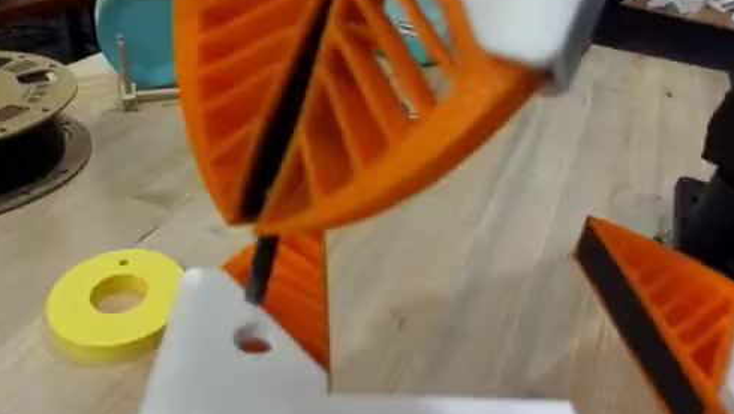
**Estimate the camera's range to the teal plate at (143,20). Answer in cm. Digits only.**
58.6

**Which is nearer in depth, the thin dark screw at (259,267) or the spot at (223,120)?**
thin dark screw at (259,267)

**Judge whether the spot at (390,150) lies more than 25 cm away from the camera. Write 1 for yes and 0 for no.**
0

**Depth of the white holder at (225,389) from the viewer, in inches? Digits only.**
3.6

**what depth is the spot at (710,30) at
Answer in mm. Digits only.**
1797

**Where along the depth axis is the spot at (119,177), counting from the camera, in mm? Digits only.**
480

